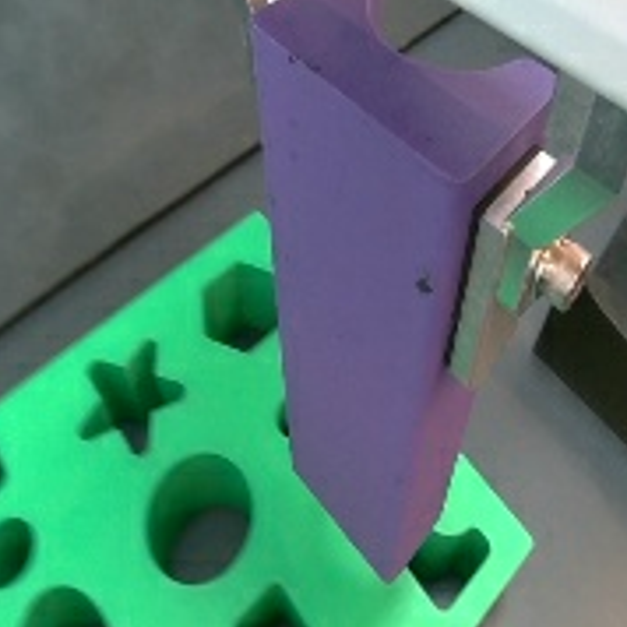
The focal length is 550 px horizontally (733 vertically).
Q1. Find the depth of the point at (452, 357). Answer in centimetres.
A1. 13.8

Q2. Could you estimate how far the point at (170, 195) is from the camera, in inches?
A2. 17.1

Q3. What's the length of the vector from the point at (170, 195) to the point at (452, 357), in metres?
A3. 0.339

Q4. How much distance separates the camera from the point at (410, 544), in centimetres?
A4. 20.8

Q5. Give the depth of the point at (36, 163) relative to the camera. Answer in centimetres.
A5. 38.4

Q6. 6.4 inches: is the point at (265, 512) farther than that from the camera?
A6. Yes

